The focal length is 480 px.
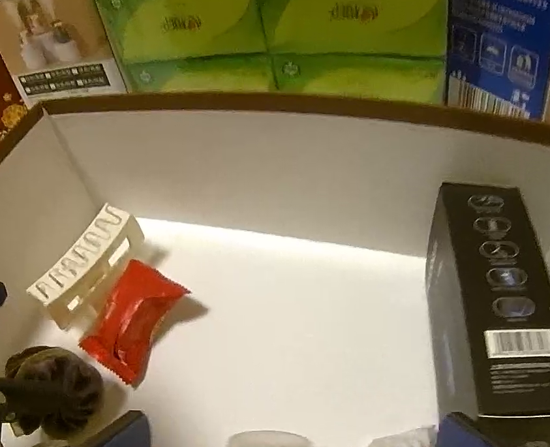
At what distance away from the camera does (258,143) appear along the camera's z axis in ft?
0.918

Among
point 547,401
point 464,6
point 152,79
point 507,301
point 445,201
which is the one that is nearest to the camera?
point 547,401

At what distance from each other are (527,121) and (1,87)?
0.477 m

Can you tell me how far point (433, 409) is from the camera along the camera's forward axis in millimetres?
232

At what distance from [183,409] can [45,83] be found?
1.121 ft

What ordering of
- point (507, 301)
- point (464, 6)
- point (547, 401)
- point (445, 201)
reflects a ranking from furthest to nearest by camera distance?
point (464, 6), point (445, 201), point (507, 301), point (547, 401)

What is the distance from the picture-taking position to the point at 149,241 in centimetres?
35.4

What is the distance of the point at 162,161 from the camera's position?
1.040 ft

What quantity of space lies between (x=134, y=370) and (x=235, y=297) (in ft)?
0.257

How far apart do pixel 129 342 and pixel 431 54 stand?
0.929 ft

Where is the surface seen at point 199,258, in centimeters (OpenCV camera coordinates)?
(-5.2, 2.4, 33.4)

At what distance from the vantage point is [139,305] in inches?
11.08

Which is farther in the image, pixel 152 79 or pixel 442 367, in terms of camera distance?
pixel 152 79

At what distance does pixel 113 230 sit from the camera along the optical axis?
0.308 m

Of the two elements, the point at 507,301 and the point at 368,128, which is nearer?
the point at 507,301

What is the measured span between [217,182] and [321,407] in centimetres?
15.6

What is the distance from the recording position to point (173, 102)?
10.92 inches

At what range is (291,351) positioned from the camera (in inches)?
10.82

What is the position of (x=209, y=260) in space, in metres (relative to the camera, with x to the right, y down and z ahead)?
(-0.045, 0.025, 0.332)

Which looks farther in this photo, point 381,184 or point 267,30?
point 267,30

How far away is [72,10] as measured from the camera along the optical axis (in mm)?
358

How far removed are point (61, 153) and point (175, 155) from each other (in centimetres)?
9.6

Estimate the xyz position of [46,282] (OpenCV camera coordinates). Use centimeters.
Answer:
(-14.7, 3.4, 28.8)
